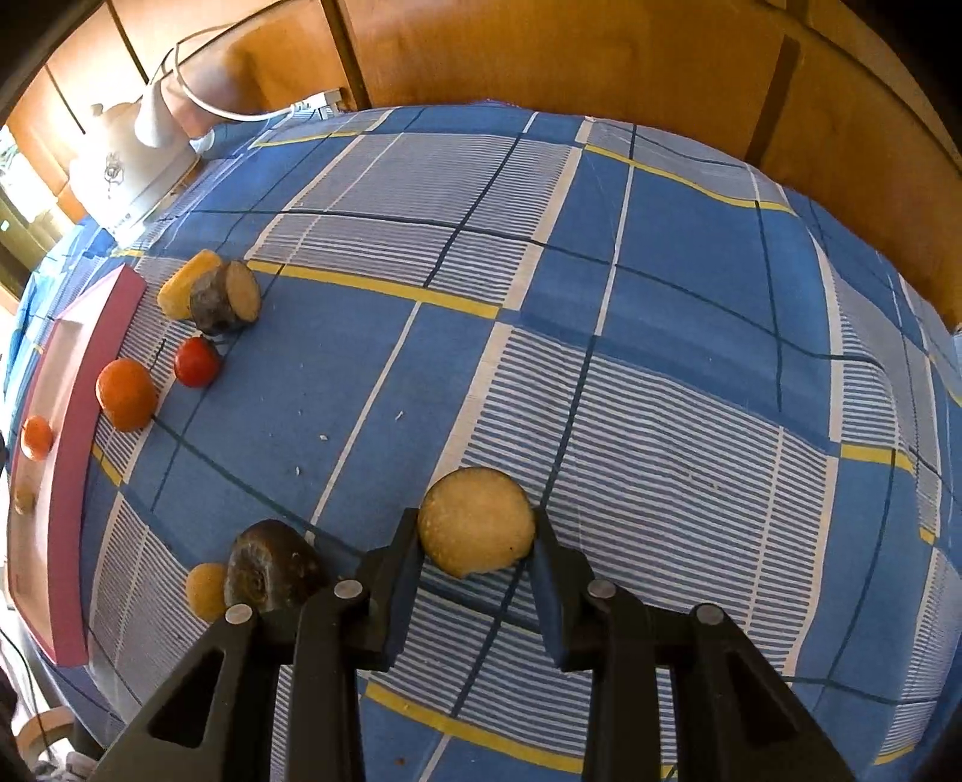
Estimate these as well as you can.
Who's farther from the camera here, the blue plaid tablecloth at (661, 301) or the dark brown chunk at (273, 569)? Reply in plain English.
=> Of the blue plaid tablecloth and the dark brown chunk at (273, 569), the one farther from the camera is the blue plaid tablecloth.
The thin dark rind — how wide is it in reality? I need it in cm. Reply in plain English.
=> From the image, the width of the thin dark rind is estimated at 3.5 centimetres.
How far do you reckon the dark brown chunk at (273, 569) is from the thin dark rind at (476, 521)? I need it in cm. Reply in plain English.
=> The distance separating the dark brown chunk at (273, 569) and the thin dark rind is roughly 6.9 centimetres.
how far is the dark-skinned cut chunk at (225, 298) from the blue plaid tablecloth in real life
I need it in cm. Reply in plain English.
=> Measured in 3D, the distance from the blue plaid tablecloth to the dark-skinned cut chunk at (225, 298) is 20.5 centimetres.
Can you estimate how far the small red tomato at (196, 361) is from the yellow slice at (180, 289)? I need it in cm. Reply in plain English.
=> The straight-line distance between the yellow slice and the small red tomato is 6.4 centimetres.
